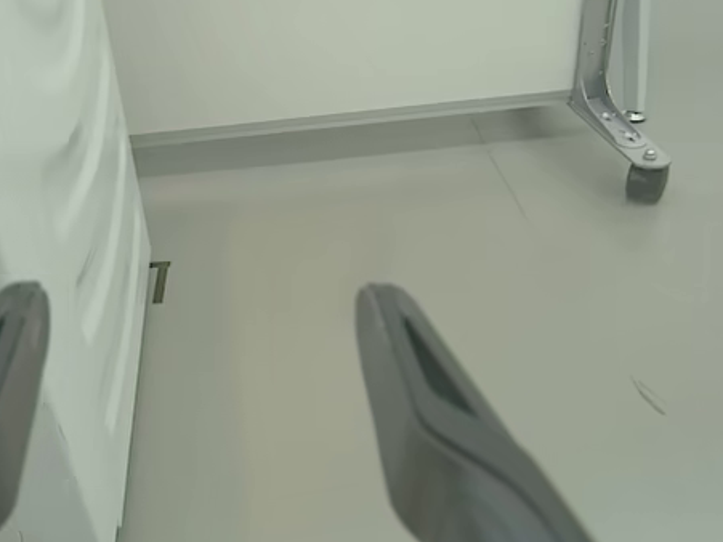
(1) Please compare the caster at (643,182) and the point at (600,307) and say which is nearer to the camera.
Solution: The point at (600,307).
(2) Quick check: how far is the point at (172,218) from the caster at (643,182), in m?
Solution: 0.493 m.
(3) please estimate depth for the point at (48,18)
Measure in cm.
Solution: 46.6 cm.
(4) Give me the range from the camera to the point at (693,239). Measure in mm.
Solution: 834 mm.
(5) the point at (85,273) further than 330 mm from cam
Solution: Yes.
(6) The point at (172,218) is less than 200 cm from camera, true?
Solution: Yes.
